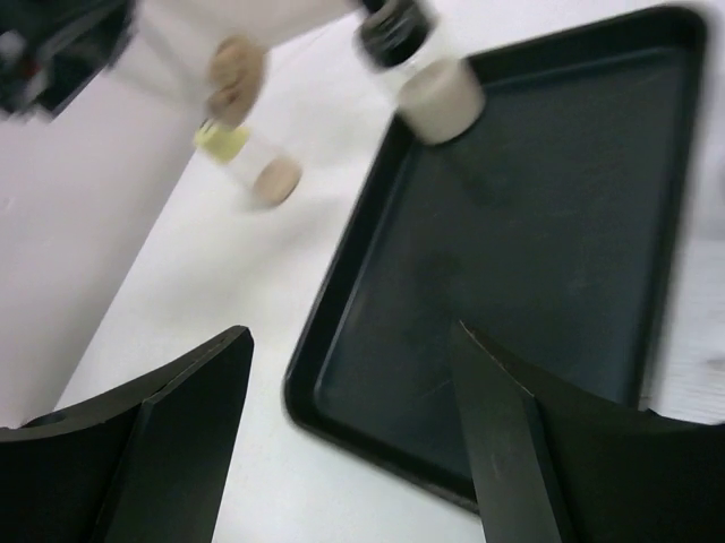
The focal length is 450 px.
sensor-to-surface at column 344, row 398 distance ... 33.3 cm.
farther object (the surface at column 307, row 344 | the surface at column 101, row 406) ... The surface at column 307, row 344.
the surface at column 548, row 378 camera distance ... 9.4 cm.
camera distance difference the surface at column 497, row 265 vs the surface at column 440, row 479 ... 5.0 cm.
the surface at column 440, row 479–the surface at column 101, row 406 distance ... 21.9 cm.
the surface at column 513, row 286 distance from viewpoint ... 29.3 cm.
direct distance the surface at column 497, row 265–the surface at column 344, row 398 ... 14.8 cm.
